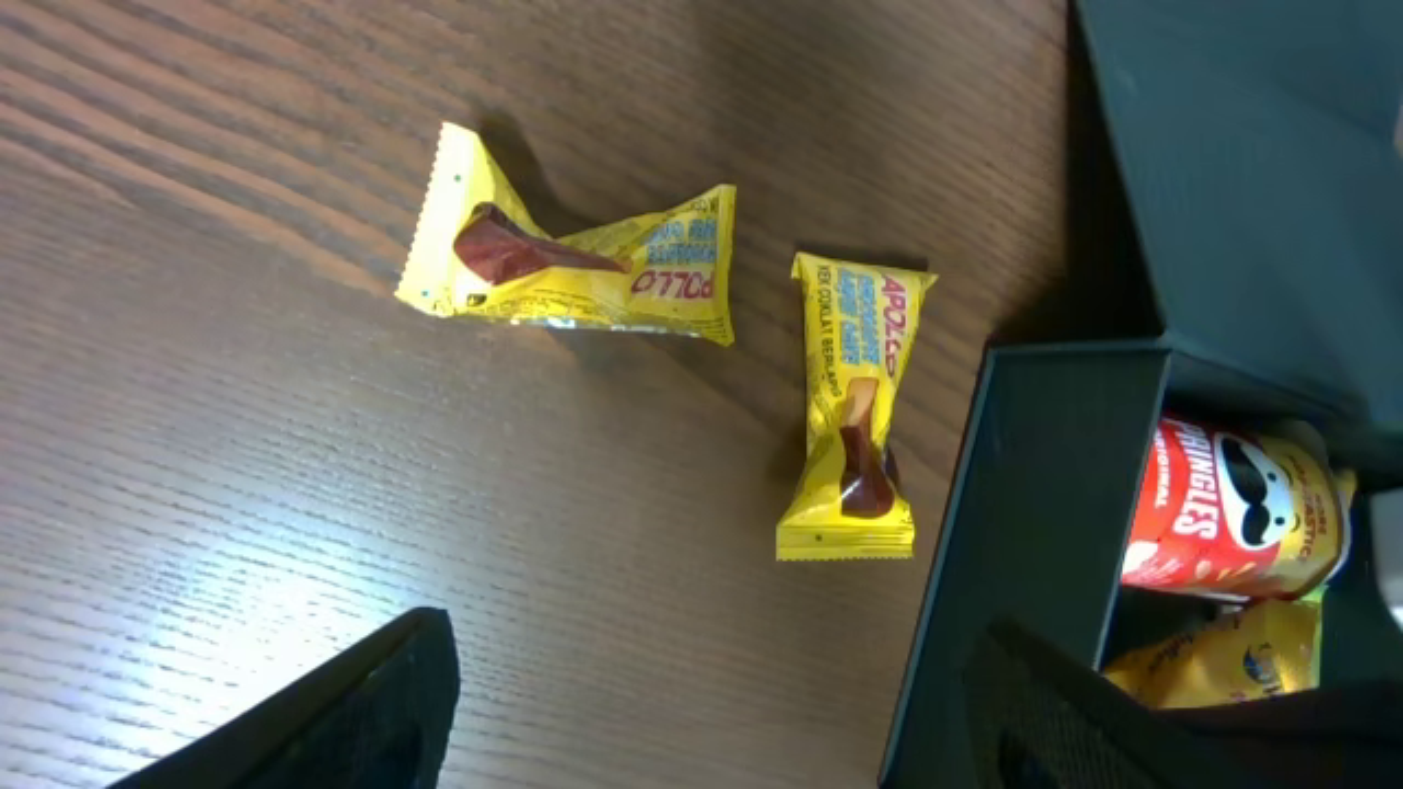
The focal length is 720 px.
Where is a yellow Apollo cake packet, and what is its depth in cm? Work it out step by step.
Pixel: (630, 275)
Endpoints: (421, 214), (726, 283)
Size in the image = √((726 − 421)² + (283 − 214)²) = 313 px
Real size ≈ 9.5 cm
Distance from the camera = focal length × real size ÷ size in the image = 720 × 9.5 ÷ 313 = 21.9 cm
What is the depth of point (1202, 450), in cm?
23.1
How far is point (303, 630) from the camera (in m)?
0.222
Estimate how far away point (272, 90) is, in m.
0.215
